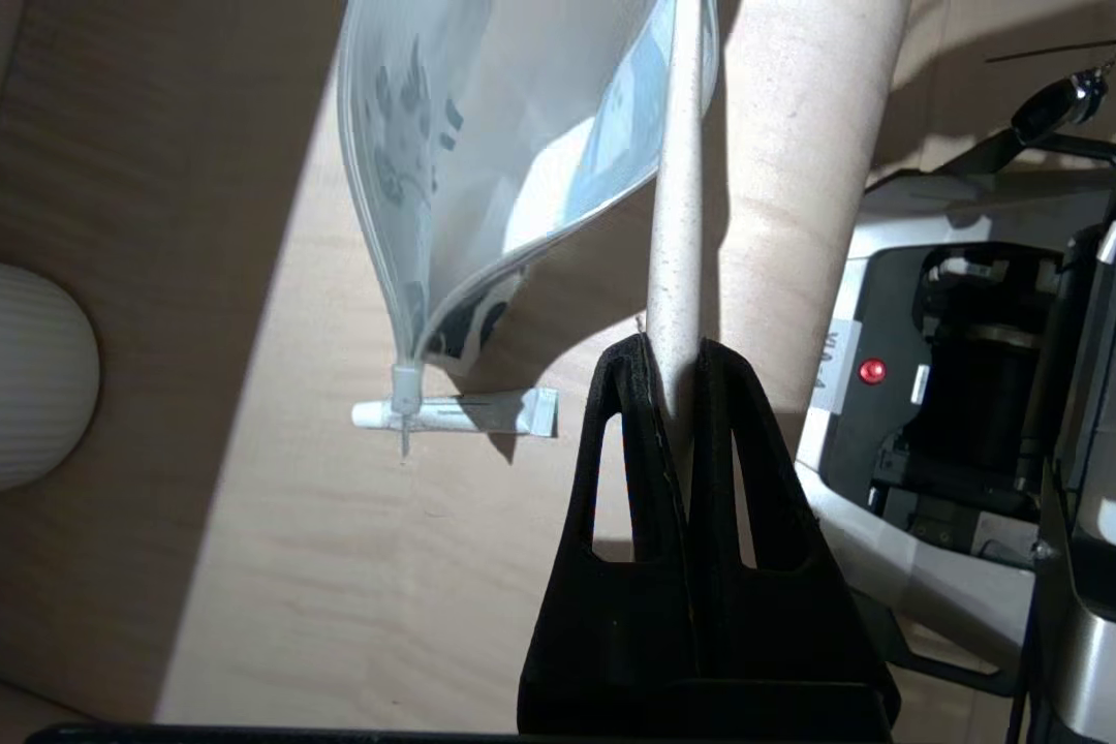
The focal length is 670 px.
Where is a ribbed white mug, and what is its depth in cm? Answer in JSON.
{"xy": [22, 334], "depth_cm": 23.8}
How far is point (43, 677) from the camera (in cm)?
26.5
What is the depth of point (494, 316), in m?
0.240
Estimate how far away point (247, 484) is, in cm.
25.6
